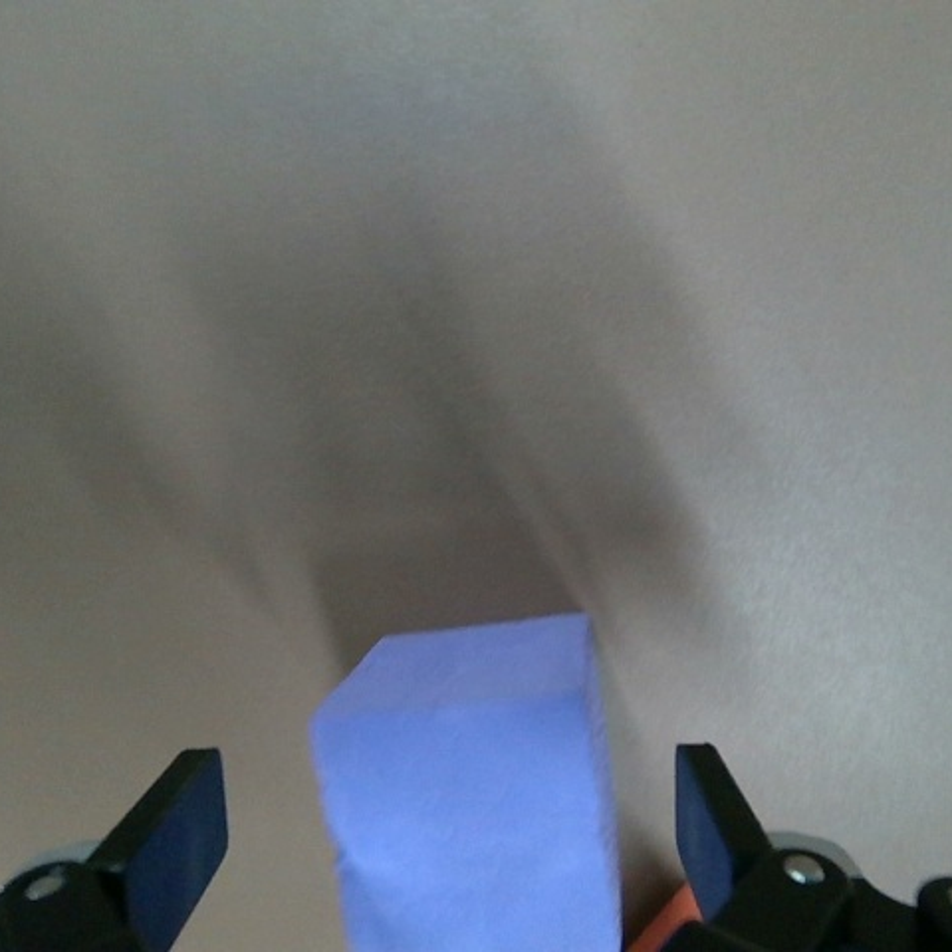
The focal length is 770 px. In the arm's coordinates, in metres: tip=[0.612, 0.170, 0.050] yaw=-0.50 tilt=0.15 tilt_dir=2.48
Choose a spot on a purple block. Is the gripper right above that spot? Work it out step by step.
Purple block: at (469, 784)
Spot straight below the gripper: (452, 758)
Error right in the picture ≈ 0.006 m
Error up in the picture ≈ 0.000 m
Picture right, in the arm's axes = (cos(yaw), sin(yaw)) = (cos(-0.50), sin(-0.50)) = (0.878, -0.479)
Picture up, in the arm's axes = (-sin(yaw), cos(yaw)) = (0.479, 0.878)
Move = error right × picture right + error up × picture up = 0.006 × (0.878, -0.479) + 0.000 × (0.479, 0.878) = (0.005, -0.003) m
New position = tip + move = (0.612, 0.170) + (0.005, -0.003) = (0.617, 0.167) m
Distance to move = √(0.005² + (-0.003)²) = 0.006 m
Lined up (within 0.02 m)? 0.006 < 0.02, so yes
